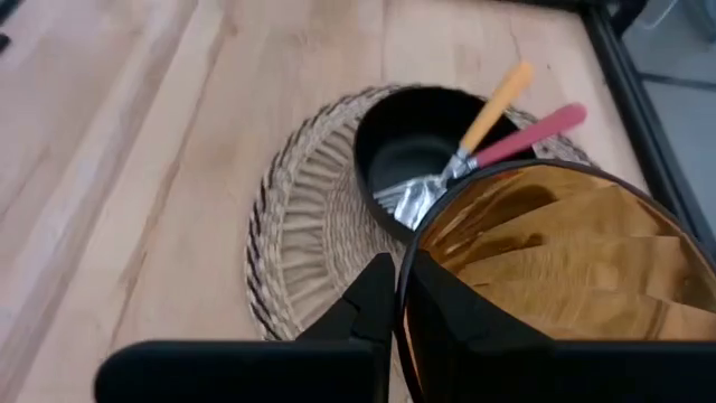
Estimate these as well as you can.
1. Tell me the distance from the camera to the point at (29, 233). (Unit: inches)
The depth is 11.4 in.
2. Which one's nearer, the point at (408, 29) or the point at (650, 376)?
The point at (650, 376), it seems.
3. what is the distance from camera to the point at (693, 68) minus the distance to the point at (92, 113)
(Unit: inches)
Depth difference is 60.8 in.
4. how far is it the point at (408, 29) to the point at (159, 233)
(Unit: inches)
My estimate is 15.5 in.
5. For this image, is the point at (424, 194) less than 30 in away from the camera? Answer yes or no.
yes
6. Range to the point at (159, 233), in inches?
It's roughly 11.9 in from the lens.
